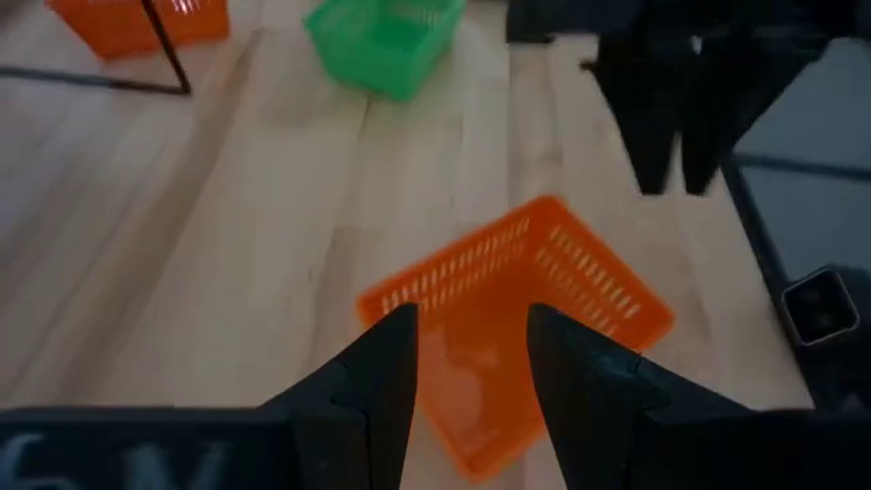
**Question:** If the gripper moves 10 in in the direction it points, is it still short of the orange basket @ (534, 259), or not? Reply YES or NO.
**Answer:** NO

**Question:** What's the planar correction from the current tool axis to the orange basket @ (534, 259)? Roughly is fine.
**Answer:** 0.06 m right, 0.06 m down

